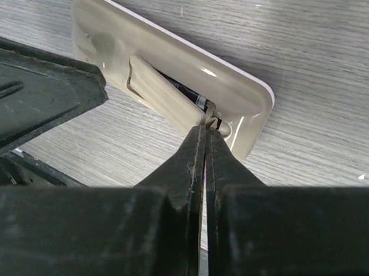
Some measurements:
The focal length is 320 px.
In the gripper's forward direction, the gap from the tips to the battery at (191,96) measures 0.9 in.
